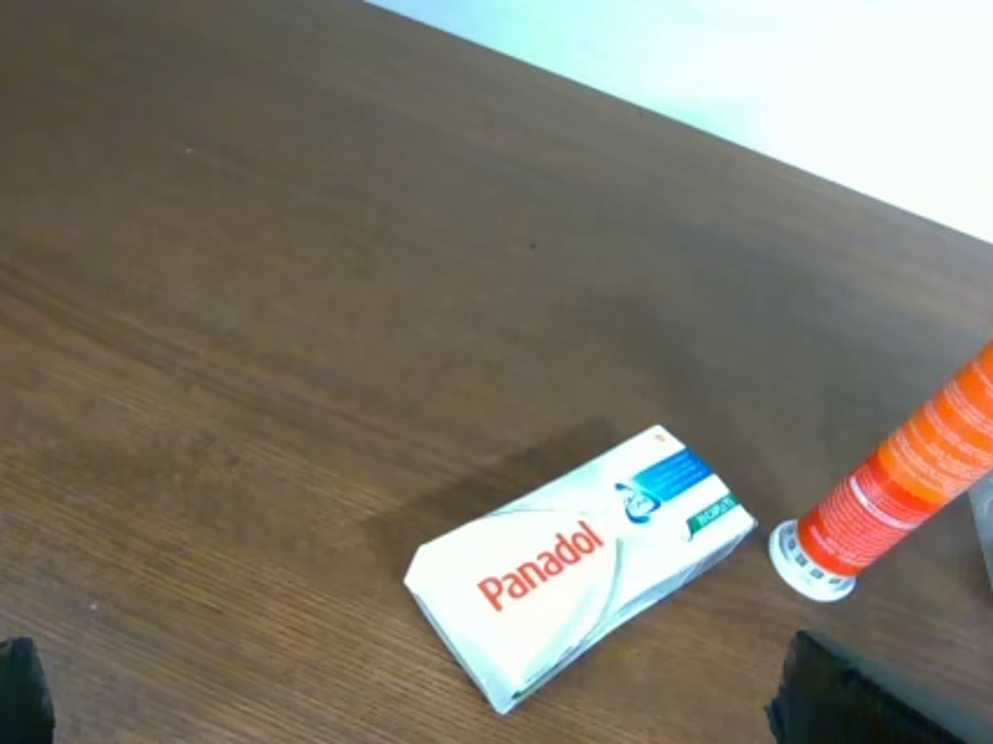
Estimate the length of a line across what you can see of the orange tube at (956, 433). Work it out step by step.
Real size ≈ 2.9 cm
Endpoints: (928, 398), (988, 472)
Size in pixels = sqrt((988 - 928)^2 + (472 - 398)^2) = 95 px
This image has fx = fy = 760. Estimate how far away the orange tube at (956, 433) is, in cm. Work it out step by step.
Depth = focal length * real size / size in pixels = 760 * 2.9 / 95 = 23.2 cm
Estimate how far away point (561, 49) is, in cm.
56.2
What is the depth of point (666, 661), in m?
0.26
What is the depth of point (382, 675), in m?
0.23
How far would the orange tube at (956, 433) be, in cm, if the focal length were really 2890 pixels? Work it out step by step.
Depth = focal length * real size / size in pixels = 2890 * 2.9 / 95 = 88.2 cm
